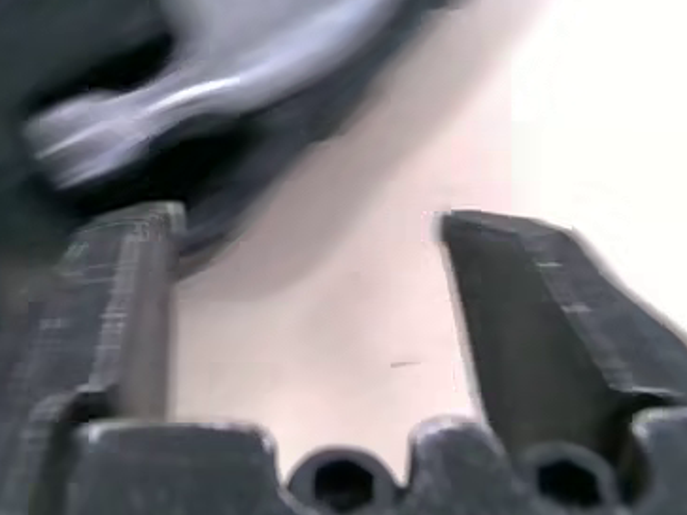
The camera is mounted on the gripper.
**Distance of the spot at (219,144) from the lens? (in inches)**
about 5.8 inches

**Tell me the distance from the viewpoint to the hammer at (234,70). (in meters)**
about 0.144 meters

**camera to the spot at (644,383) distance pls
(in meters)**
about 0.068 meters

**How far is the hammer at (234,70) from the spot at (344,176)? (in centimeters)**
about 3.6 centimeters

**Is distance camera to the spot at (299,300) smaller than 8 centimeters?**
nope

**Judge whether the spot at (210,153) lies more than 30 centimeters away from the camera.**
nope

